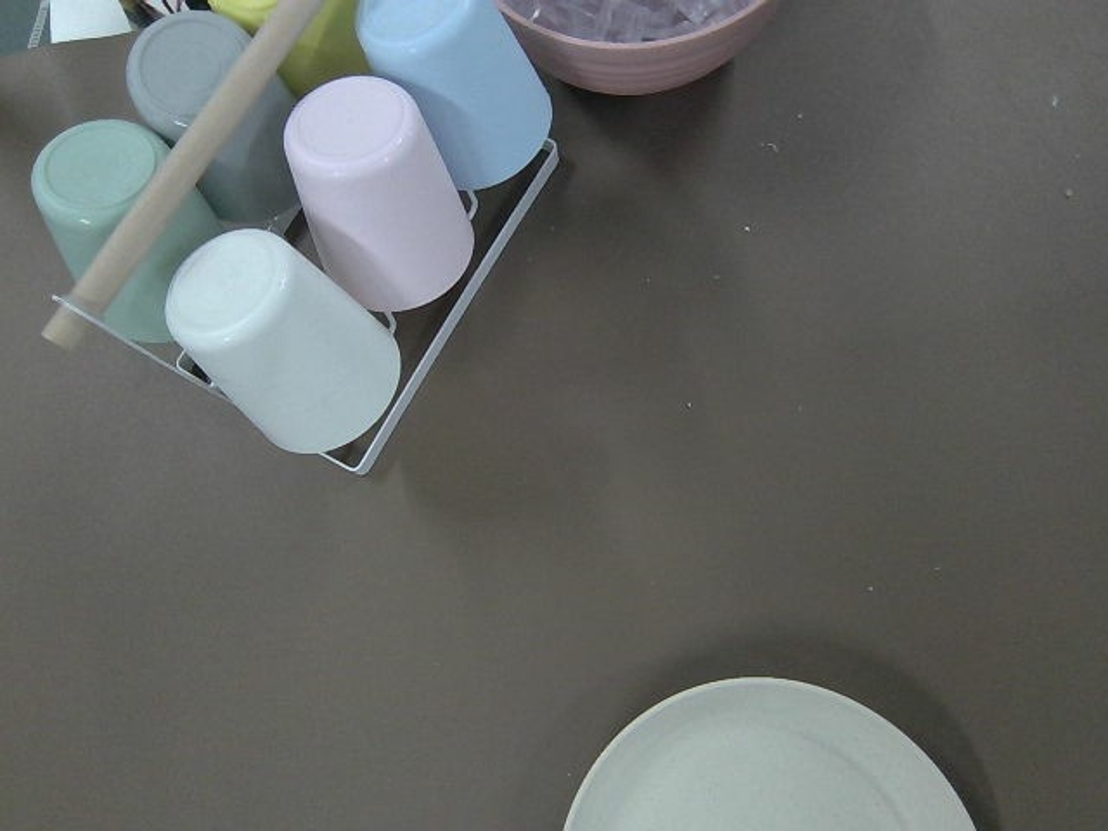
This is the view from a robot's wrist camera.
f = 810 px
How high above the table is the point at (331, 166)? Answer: Its height is 16.2 cm.
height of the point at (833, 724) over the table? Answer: It's 1.5 cm up.
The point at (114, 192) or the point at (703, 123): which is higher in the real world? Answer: It's the point at (114, 192).
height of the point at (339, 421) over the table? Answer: Its height is 10.2 cm.
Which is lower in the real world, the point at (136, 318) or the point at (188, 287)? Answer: The point at (136, 318) is lower.
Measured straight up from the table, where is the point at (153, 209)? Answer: It's 17.1 cm up.
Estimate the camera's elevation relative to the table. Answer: It's 44.3 cm up.
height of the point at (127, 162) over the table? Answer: It's 15.9 cm up.
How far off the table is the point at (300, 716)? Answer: It's 0.0 cm up.
